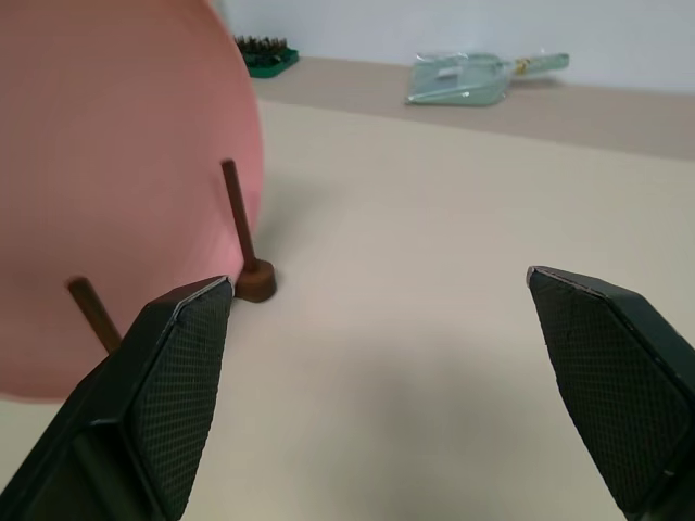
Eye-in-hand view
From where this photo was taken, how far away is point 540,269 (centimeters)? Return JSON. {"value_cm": 9.7}
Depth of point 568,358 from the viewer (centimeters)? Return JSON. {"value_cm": 8.5}
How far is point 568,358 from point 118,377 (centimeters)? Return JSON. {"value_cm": 8.0}
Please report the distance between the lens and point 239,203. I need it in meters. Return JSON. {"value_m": 0.245}
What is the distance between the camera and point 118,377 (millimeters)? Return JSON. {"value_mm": 60}
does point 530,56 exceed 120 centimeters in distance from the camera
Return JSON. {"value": false}
